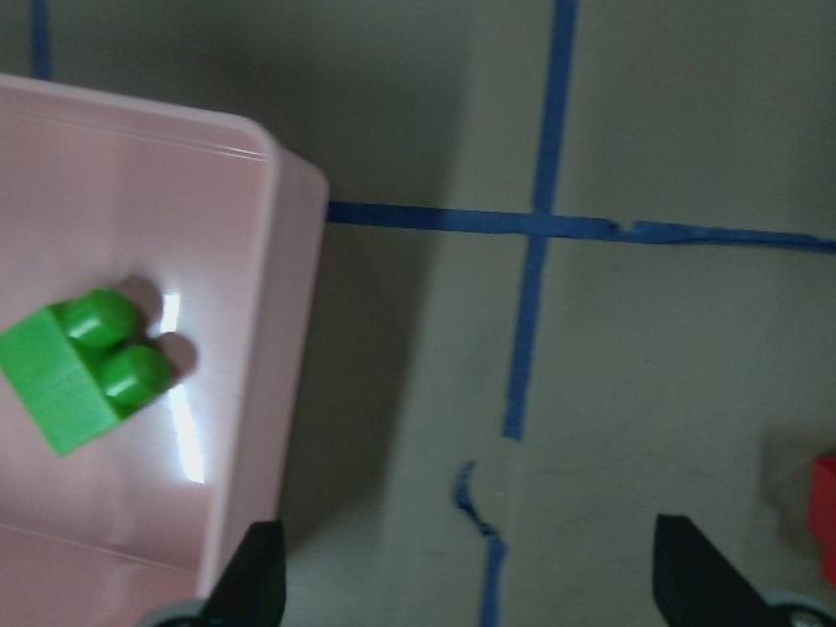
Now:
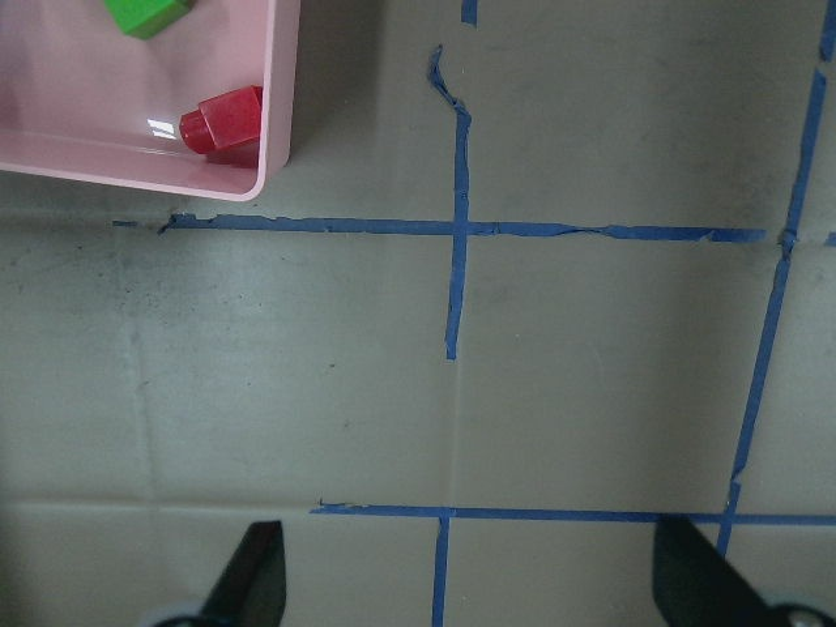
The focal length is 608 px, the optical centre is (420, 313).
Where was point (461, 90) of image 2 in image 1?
[496, 516]
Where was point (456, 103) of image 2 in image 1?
[488, 530]
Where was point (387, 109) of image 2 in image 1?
[395, 528]
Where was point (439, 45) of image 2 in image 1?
[470, 461]
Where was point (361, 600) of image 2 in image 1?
out of view
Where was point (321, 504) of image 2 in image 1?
out of view
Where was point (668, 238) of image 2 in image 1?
out of view
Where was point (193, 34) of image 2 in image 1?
[151, 423]
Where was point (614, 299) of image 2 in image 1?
out of view
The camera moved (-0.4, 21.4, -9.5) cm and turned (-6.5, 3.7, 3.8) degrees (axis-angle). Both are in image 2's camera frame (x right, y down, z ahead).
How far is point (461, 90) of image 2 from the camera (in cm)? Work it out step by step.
In image 1: (496, 516)
Lens distortion: small
Corrected for the turn = (496, 516) rotated by (6.5, -3.7, -3.8) degrees = (465, 437)
Shift in y = 437 - 90 = 347 px
Pixels from centre = 437 - 313 = 124 px
Depth = (focal length * move down - pixels from centre * move ahead) / shift = (608 * 21.4 - 124 * (-9.5)) / 347 = (13011.2 - (-1178)) / 347 = 14189.2 / 347 = 40.9 cm
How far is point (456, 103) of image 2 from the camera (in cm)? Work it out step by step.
In image 1: (488, 530)
Lens distortion: small
Corrected for the turn = (488, 530) rotated by (6.5, -3.7, -3.8) degrees = (458, 451)
Shift in y = 451 - 103 = 348 px
Pixels from centre = 451 - 313 = 138 px
Depth = (focal length * move down - pixels from centre * move ahead) / shift = (608 * 21.4 - 138 * (-9.5)) / 348 = (13011.2 - (-1311)) / 348 = 14322.2 / 348 = 41.2 cm
